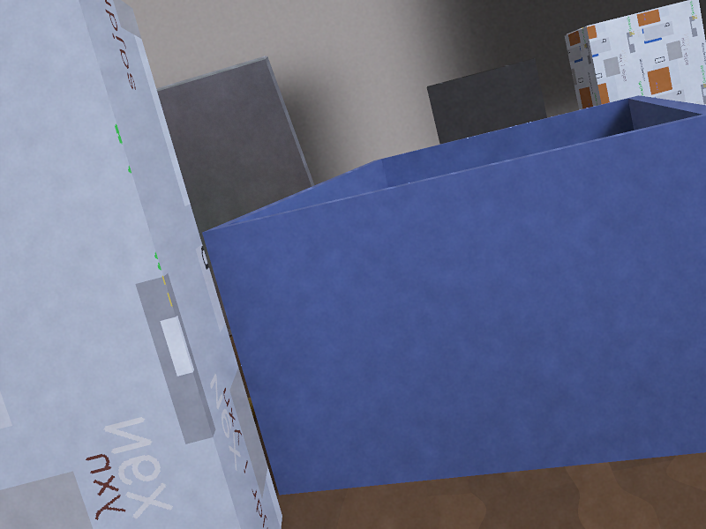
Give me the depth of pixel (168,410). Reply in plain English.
In camera coordinates, pixel (168,410) has a depth of 219 mm.
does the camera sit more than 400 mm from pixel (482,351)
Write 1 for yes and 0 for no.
0
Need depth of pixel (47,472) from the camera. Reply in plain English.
The picture puts pixel (47,472) at a depth of 221 mm.
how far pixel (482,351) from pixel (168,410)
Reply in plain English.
The distance from pixel (482,351) to pixel (168,410) is 122 mm.
